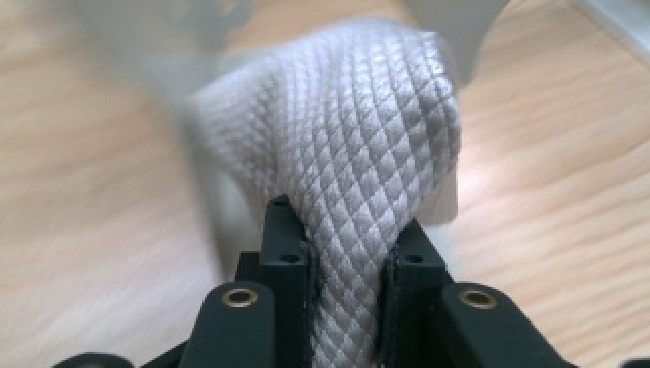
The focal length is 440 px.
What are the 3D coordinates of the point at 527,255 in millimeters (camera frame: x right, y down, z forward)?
(77, 28, 172)

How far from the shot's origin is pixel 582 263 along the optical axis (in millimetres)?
172

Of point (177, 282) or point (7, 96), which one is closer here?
point (177, 282)

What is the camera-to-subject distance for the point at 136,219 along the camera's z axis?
0.168 m

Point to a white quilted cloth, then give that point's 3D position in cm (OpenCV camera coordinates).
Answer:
(361,134), at (0.7, -0.9, 8.5)

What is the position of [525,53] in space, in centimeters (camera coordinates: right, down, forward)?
(10.1, -6.6, 23.4)

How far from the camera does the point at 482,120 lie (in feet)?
0.681

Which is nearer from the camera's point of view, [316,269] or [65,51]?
[316,269]

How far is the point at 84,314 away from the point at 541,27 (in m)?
0.257

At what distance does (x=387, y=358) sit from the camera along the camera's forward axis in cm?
8.2

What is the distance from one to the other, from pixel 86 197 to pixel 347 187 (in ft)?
0.437

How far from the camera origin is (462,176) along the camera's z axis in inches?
7.47

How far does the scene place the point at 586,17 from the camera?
0.252 meters

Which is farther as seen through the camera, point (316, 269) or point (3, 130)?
point (3, 130)

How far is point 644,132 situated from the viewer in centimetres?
21.0

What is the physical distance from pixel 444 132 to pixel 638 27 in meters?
0.231

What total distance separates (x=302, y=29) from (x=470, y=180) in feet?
0.383

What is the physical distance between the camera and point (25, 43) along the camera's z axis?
0.215 meters
